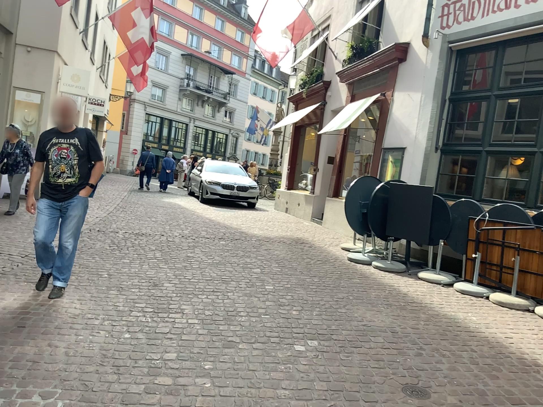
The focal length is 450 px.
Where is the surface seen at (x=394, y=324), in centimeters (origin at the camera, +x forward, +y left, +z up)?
(393, -110, -105)

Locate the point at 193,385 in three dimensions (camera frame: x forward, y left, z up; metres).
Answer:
(2.61, 0.43, -1.05)

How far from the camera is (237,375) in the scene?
2.77 metres

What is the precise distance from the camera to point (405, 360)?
3191mm

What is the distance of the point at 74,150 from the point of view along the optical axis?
12.5 ft

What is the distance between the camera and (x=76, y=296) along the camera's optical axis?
12.9ft

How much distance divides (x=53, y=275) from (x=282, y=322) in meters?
2.07

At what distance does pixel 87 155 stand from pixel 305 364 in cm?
251

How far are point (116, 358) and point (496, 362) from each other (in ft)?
8.75

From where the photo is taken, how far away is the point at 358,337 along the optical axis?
3557 millimetres

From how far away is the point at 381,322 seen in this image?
13.0 ft

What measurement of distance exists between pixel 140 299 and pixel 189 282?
2.44ft

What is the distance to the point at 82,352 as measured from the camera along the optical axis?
291 centimetres

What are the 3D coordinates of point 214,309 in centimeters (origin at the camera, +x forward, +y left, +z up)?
(393, 46, -92)

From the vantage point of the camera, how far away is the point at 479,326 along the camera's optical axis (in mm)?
4094

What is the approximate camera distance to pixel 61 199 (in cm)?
385
